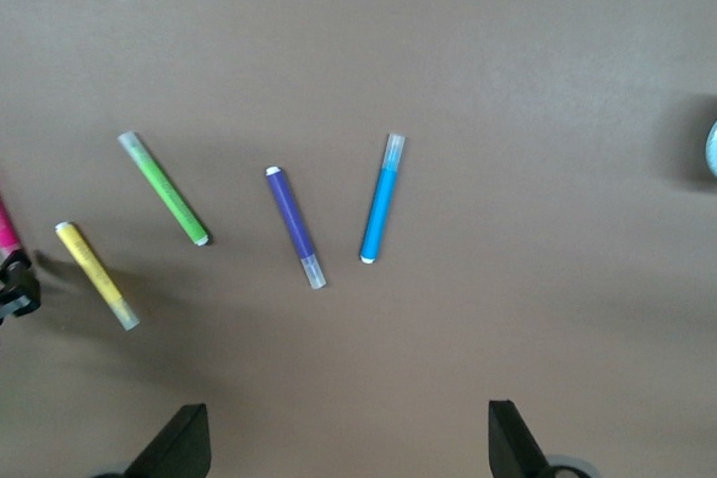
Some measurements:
Question: In the wrist cam, what up/down offset separates the end effector's pointing axis from the blue marker seen at (370, 248)?
Answer: Up: 0.012 m.

Question: what's the forward distance to the blue marker seen at (370, 248) from the fingertips along the tool axis
(A) 0.322 m
(B) 0.476 m
(C) 0.218 m
Answer: A

Question: What's the sideways correction so the jaws line up with the blue marker seen at (370, 248)?
Answer: Right: 0.004 m.

